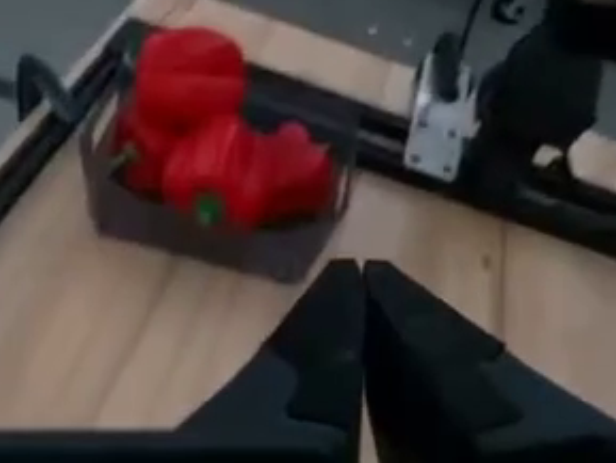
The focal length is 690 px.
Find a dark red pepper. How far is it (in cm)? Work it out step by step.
Pixel: (214, 182)
Edge pixels: (215, 118), (215, 225)
Apparent size = 225 − 118 = 107 px
True size ≈ 7.4 cm
Depth = focal length × true size / apparent size = 690 × 7.4 / 107 = 47.7 cm
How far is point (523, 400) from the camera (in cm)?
6.4
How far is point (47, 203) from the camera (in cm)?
51.1
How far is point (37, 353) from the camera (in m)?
0.434
